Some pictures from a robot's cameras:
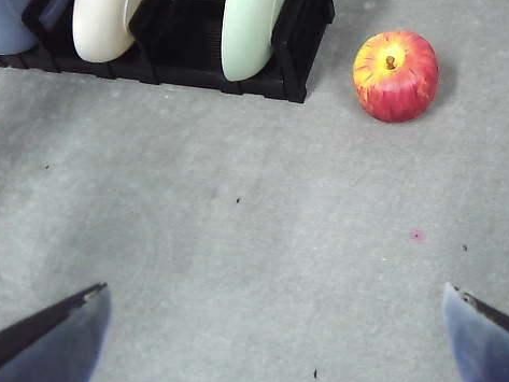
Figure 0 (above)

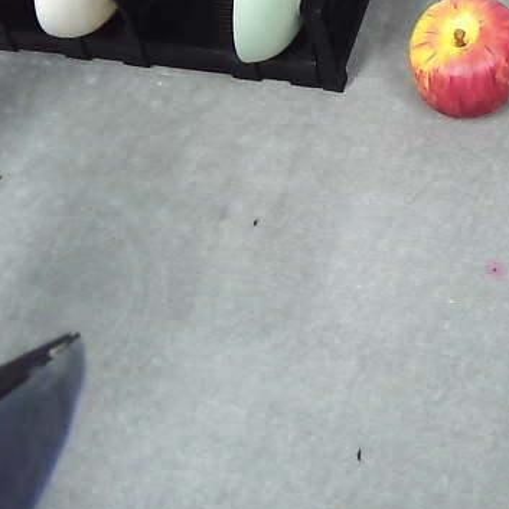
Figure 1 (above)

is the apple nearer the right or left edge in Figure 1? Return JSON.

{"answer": "right"}

